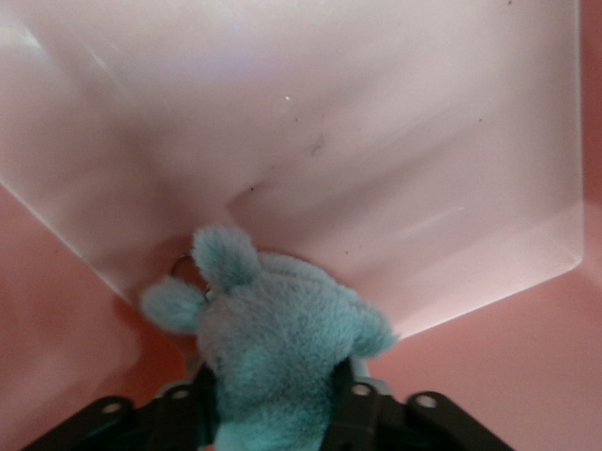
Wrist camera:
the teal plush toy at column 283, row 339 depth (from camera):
5 inches
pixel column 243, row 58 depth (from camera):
5 inches
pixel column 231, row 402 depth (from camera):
5 inches
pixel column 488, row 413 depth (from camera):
7 inches
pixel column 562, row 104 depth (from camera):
6 inches
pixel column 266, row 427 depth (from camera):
5 inches
